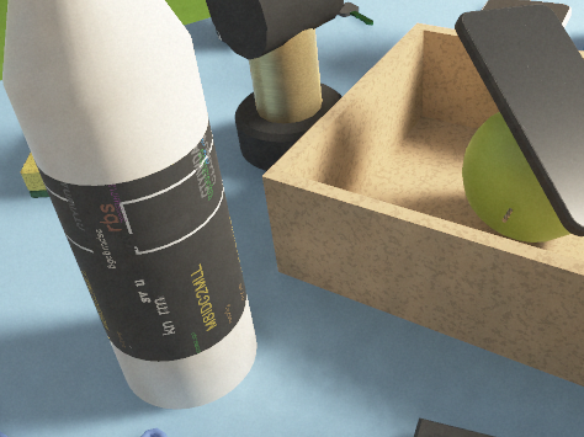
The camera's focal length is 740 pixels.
**what depth is the phone at (561, 120) at
Round it.**
0.39 m

**what depth is the surface at (479, 94) at
Round it.**
0.53 m

**what depth is the surface at (580, 134) at
Round it.**
0.39 m

